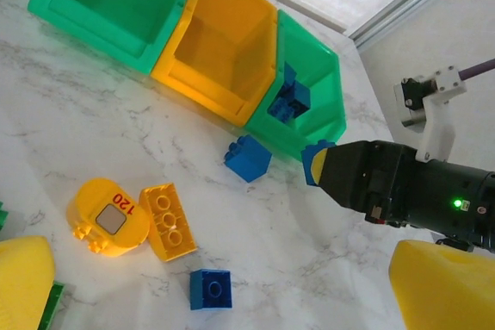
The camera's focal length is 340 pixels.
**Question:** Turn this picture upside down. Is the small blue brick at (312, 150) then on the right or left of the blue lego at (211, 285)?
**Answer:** left

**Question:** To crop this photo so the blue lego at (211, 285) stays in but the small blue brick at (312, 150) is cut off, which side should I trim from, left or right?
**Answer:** right

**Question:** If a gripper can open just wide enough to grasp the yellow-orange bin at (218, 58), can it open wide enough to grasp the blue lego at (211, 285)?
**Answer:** yes

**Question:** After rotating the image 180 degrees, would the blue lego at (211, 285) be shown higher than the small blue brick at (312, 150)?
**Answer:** yes

